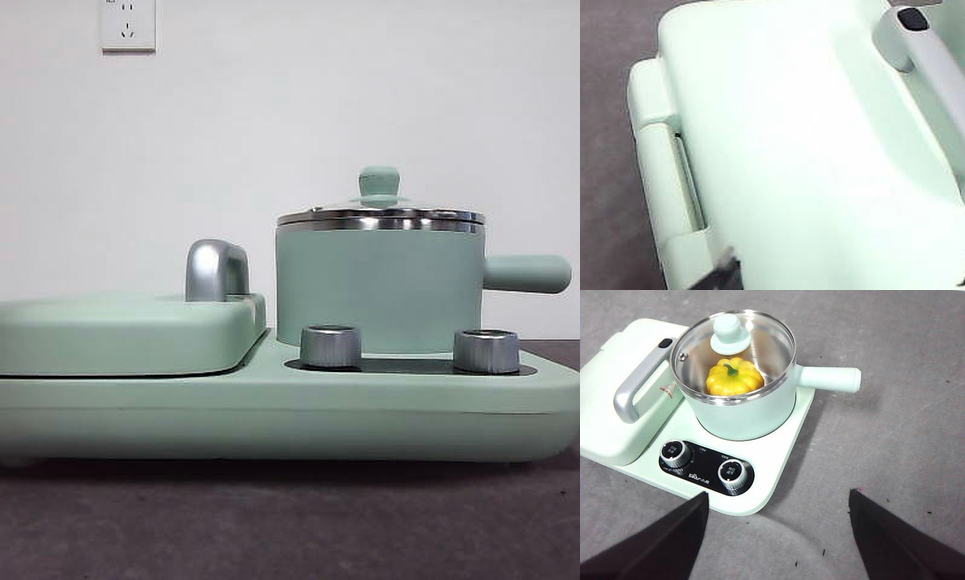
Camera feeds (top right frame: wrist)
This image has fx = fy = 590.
[request] Depth estimate for point (725, 38), please.
[reply] 38.5 cm
[request] Work out how far point (811, 213) is from the camera's viewpoint.
[reply] 30.8 cm
[request] In three-dimensional space, how far apart are point (921, 199) and point (811, 213)?
[reply] 6.1 cm
[request] Which one is closer to the lens, point (876, 268) or point (616, 181), in this image?
[reply] point (876, 268)
[request] How far does point (921, 199) lie from the point of view of this shot?
[reply] 31.4 cm
[request] So how far is point (876, 268) from point (729, 43)?
[reply] 17.4 cm
